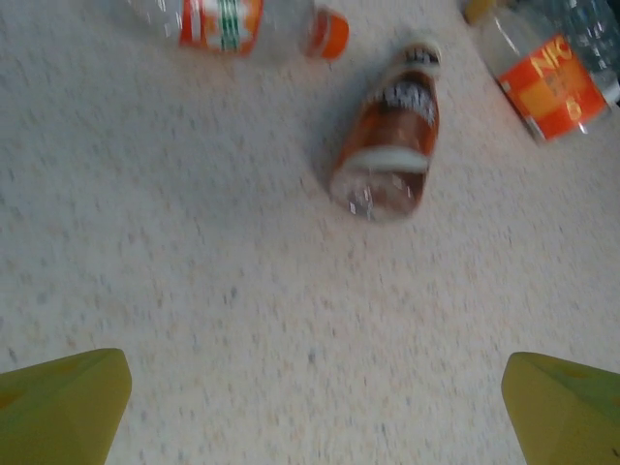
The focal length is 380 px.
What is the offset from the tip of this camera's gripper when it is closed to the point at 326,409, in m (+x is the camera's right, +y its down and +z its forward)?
(0.009, 0.076, 0.141)

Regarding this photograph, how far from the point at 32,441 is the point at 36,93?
0.641 feet

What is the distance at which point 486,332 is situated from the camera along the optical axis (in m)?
0.304

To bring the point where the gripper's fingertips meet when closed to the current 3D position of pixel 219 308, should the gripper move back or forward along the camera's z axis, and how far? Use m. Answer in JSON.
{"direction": "forward", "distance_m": 0.124}

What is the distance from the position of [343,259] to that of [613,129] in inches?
16.64

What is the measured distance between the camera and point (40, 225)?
7.34 inches

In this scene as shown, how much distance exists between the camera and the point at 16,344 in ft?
0.571

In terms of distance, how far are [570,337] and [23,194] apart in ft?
1.427

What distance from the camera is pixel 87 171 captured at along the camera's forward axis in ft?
0.655

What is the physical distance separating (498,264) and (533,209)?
79 mm

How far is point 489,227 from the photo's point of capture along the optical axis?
0.327m

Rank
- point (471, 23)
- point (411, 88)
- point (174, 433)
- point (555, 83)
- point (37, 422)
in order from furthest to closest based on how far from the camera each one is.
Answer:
1. point (471, 23)
2. point (555, 83)
3. point (411, 88)
4. point (174, 433)
5. point (37, 422)

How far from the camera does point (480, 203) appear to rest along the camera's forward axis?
328mm

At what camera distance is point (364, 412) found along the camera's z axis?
0.803ft

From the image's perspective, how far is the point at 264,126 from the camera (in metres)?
0.250

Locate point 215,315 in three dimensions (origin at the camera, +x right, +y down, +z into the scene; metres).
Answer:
(-0.054, 0.048, 0.215)

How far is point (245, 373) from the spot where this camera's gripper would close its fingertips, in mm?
138

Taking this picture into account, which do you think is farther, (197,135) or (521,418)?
(197,135)

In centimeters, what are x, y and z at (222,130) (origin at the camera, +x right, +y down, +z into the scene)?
(-5.5, -6.4, 23.7)

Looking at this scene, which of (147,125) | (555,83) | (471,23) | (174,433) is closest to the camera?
(174,433)

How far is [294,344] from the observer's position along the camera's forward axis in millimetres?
233

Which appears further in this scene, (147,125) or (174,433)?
(147,125)

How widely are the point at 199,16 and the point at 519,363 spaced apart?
0.209 m

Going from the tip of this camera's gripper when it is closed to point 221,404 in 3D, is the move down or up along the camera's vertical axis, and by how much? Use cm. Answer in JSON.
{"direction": "down", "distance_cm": 6.1}

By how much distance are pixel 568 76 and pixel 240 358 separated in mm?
348

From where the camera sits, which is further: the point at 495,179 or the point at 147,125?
the point at 495,179

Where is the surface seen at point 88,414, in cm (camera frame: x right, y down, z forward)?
(-4.7, 3.9, 7.9)
